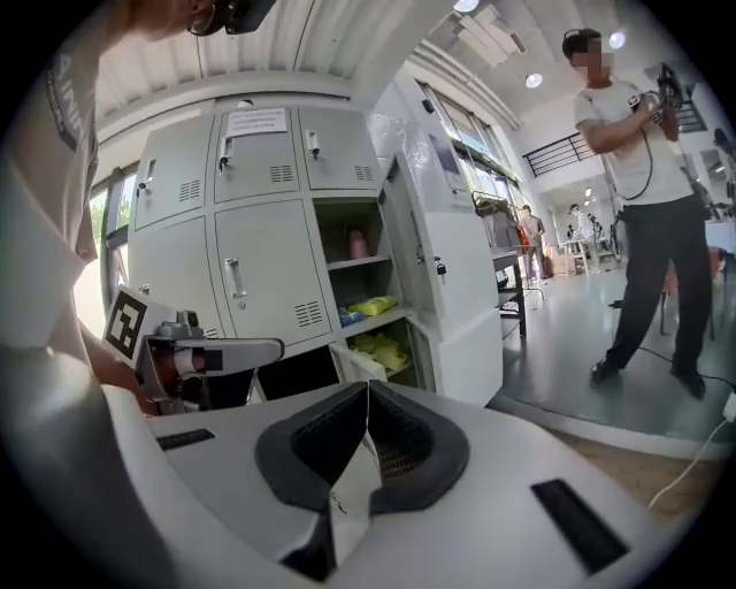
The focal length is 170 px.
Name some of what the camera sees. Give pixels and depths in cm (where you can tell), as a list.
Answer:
- person (644, 194)
- grey locker bank (266, 229): 43.5 cm

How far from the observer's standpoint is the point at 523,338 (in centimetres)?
121.3

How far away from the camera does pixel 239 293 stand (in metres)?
0.404

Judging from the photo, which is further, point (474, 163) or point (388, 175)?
point (474, 163)

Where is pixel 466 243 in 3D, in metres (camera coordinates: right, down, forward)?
(0.441, -0.237, 0.714)

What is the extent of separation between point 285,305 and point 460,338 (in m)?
0.652

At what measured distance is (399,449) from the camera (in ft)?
0.233

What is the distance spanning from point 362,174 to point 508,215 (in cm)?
215.1

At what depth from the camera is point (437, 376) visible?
388 mm

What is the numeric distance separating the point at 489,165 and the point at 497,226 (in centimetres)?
218.8

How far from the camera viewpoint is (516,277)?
4.228ft

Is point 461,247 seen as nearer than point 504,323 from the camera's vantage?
Yes

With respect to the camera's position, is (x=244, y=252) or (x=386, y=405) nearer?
(x=386, y=405)

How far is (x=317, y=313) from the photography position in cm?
49.4

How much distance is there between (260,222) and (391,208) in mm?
392

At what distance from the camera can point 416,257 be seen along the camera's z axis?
428mm

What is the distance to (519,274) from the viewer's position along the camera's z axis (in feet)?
4.178

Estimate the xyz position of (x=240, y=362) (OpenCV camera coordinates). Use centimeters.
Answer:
(-12.2, 6.4, 13.8)
